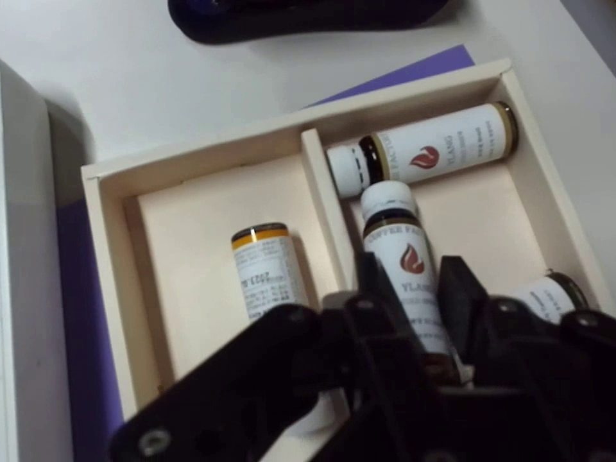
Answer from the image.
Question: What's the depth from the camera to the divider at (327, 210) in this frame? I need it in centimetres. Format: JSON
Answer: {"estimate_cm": 19.7}

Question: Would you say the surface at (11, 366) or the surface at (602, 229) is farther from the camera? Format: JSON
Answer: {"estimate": "surface at (602, 229)"}

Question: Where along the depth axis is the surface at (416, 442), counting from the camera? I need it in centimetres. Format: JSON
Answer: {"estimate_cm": 7.2}

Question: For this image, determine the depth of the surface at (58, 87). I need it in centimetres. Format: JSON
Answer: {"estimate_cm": 22.7}

